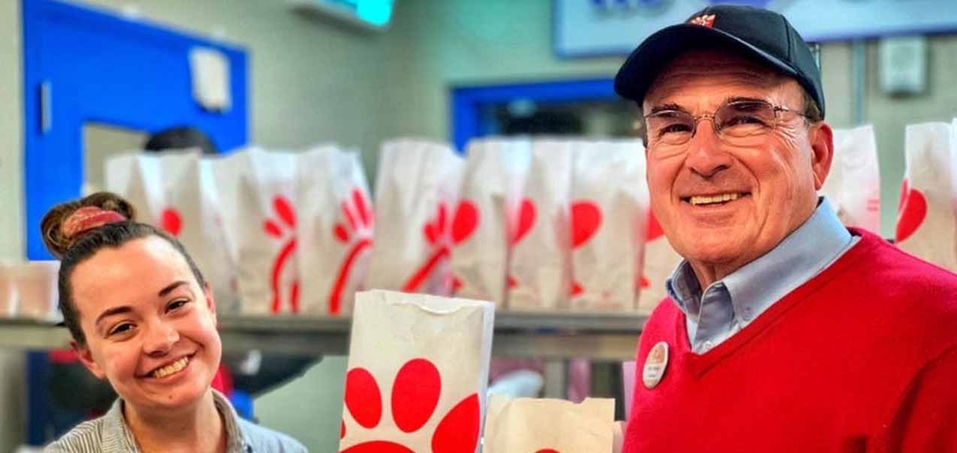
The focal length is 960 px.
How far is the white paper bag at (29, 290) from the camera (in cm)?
212.5
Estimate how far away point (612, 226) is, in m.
1.770
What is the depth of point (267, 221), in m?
2.037
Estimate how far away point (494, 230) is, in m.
1.864
